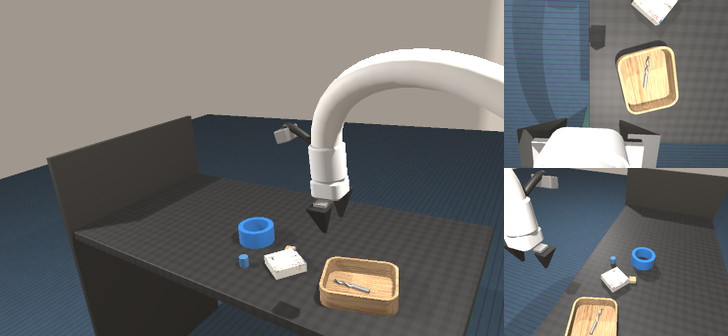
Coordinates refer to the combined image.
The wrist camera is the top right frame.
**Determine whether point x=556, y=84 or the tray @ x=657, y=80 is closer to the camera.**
Pretty sure it's the tray @ x=657, y=80.

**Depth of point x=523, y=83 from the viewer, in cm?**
Around 109.4 cm.

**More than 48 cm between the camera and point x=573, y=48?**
yes

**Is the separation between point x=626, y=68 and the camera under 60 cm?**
yes

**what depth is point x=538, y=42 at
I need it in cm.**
About 102.7 cm.

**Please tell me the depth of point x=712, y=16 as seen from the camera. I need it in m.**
Its depth is about 0.380 m.

